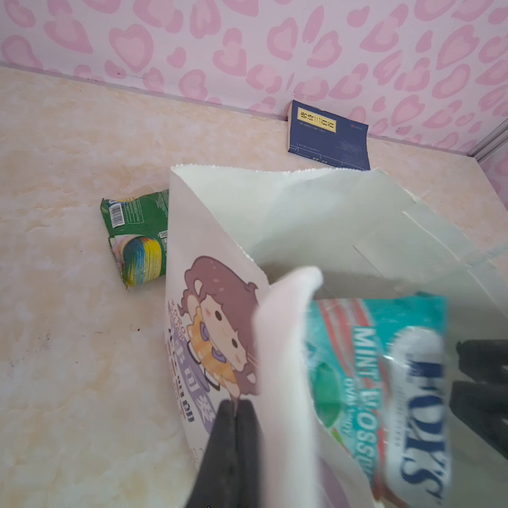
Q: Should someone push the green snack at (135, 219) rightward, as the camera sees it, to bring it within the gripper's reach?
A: yes
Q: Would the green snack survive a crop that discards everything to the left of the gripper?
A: no
